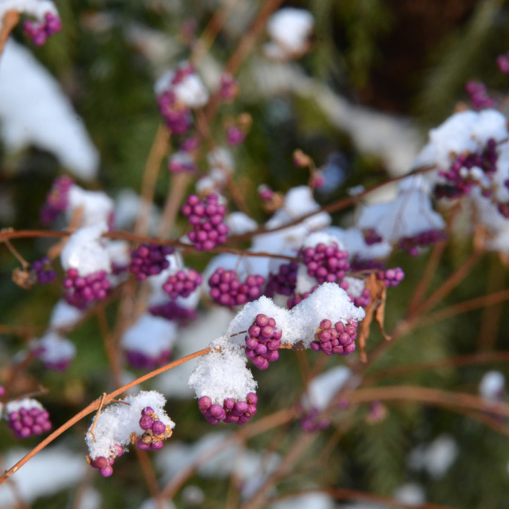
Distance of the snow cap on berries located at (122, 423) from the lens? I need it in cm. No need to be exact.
approx. 20 centimetres
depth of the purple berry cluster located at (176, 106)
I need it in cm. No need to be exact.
approx. 32 centimetres
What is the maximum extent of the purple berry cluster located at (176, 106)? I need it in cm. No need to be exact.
approx. 3 centimetres
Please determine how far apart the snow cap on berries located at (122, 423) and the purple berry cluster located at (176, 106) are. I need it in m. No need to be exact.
approx. 0.17 metres
